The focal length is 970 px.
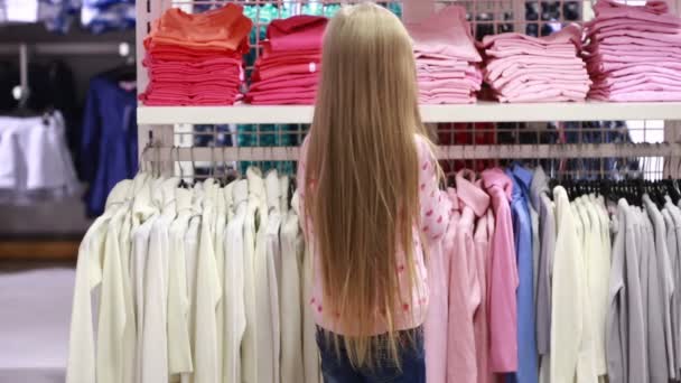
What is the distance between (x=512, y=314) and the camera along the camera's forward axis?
2.70 metres

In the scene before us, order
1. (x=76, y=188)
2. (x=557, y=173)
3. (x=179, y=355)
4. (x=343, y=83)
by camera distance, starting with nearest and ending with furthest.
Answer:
(x=343, y=83)
(x=179, y=355)
(x=557, y=173)
(x=76, y=188)

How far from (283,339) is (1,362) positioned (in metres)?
2.26

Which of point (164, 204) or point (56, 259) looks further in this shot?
point (56, 259)

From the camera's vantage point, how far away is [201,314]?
8.64ft

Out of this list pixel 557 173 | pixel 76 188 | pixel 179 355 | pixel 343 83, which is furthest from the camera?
pixel 76 188

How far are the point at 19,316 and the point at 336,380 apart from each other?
3.45 meters

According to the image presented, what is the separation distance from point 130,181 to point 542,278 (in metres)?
1.28

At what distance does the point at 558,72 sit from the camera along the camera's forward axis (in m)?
2.96

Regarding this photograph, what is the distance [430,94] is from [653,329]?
0.93 meters

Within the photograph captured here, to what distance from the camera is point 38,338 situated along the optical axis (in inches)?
191

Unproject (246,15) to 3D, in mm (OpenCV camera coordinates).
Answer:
(-331, -625, 3422)

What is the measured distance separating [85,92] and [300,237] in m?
4.11

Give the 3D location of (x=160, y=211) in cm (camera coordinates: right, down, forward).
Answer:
(-52, 6, 280)

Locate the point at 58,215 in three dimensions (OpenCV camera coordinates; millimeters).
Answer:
(-1987, 170, 6812)

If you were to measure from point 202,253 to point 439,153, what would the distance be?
87 centimetres

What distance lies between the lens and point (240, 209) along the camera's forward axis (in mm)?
2775

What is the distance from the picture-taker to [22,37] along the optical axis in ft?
21.1

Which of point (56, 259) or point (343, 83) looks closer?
point (343, 83)

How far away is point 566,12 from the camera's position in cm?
439

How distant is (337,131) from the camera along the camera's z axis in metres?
2.20

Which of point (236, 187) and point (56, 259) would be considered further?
point (56, 259)

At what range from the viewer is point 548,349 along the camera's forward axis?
276 cm
